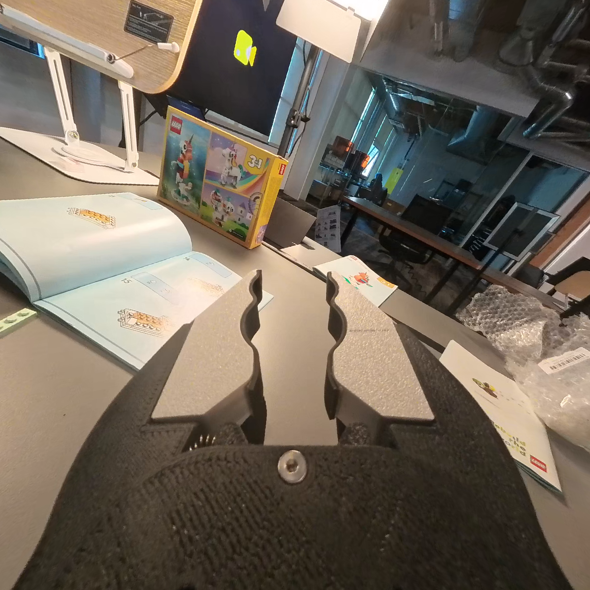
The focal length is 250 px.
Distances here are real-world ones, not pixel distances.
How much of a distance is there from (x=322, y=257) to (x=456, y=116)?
20.016ft

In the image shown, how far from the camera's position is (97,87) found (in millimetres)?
1892

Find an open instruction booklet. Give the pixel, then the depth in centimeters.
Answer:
[96, 242], 21.9 centimeters

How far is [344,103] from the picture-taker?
4845 mm

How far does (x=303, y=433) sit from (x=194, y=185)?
388 millimetres

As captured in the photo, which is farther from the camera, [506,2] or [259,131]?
[506,2]

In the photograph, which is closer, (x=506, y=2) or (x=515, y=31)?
(x=506, y=2)

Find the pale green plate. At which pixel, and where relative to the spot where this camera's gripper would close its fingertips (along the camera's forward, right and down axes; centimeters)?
(16, 320), offset (1.0, -18.4, 3.1)

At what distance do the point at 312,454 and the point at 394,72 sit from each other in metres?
5.61

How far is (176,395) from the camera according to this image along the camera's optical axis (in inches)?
2.69

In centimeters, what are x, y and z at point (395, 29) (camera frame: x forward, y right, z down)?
(382.8, 155.2, -411.3)

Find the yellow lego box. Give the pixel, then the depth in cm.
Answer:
(220, 191), 38.3 cm

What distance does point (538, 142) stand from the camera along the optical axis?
4132 millimetres

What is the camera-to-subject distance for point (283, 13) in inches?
20.50

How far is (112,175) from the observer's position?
43.8 cm

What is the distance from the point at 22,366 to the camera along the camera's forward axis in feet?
0.48

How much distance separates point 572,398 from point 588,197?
5.11m

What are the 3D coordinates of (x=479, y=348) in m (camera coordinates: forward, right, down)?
(0.423, 0.315, 0.090)

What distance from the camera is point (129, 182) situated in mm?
441

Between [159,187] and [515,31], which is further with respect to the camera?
[515,31]
